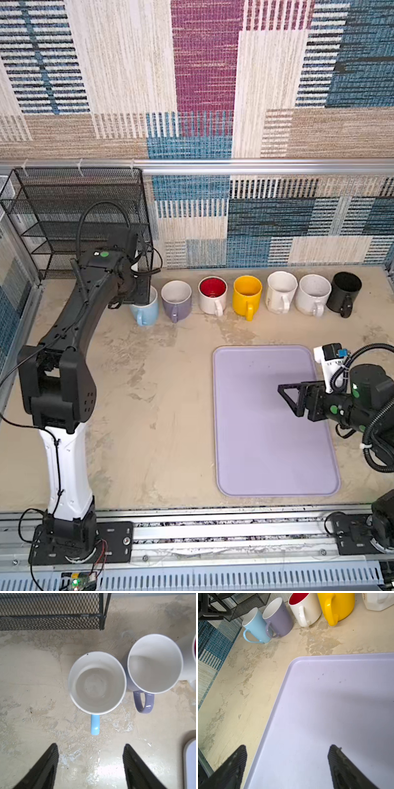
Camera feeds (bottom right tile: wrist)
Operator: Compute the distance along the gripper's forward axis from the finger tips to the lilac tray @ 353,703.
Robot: Around 117 millimetres
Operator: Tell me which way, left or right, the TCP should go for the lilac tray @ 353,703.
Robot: Right
